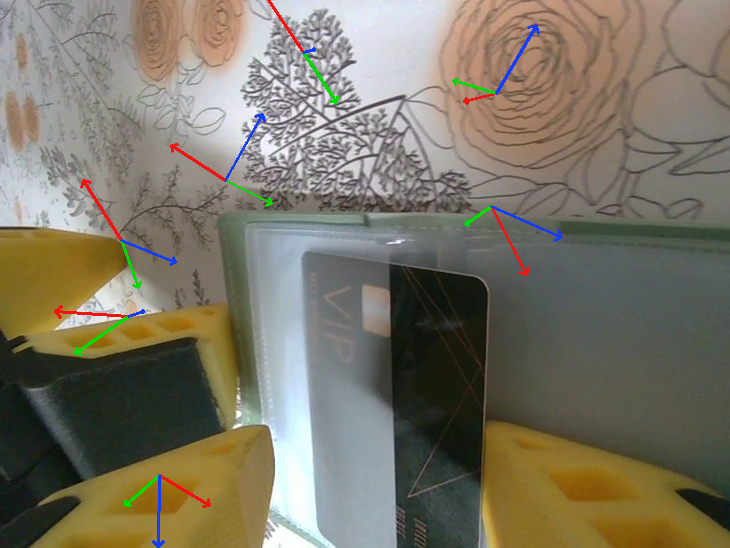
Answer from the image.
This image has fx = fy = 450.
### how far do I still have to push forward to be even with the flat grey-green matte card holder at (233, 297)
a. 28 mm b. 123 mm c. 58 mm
c. 58 mm

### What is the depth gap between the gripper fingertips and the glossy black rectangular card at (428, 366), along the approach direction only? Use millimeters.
9 mm

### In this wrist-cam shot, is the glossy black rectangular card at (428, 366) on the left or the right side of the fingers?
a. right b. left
a. right

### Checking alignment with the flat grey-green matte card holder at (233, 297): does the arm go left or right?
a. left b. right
a. left

